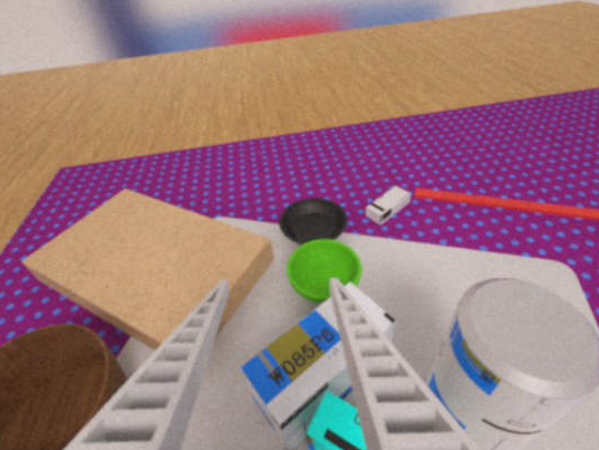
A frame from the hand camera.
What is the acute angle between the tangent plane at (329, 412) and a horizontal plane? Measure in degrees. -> 0
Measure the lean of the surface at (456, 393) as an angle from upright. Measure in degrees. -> 0
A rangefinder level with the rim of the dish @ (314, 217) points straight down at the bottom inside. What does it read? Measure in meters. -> 0.012
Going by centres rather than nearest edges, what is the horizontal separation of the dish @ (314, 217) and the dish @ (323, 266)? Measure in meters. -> 0.074
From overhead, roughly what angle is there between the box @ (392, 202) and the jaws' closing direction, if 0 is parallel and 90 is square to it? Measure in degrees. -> 40
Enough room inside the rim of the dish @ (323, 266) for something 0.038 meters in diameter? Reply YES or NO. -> YES
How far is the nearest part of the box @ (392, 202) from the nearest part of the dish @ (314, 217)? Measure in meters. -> 0.026
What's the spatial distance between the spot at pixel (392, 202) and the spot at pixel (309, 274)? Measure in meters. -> 0.132
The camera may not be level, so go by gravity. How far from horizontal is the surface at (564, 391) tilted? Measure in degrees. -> 45
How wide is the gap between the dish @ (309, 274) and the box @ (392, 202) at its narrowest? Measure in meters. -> 0.067
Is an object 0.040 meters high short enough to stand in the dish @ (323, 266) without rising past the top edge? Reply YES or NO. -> NO
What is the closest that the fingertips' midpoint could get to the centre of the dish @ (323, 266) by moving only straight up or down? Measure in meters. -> 0.092
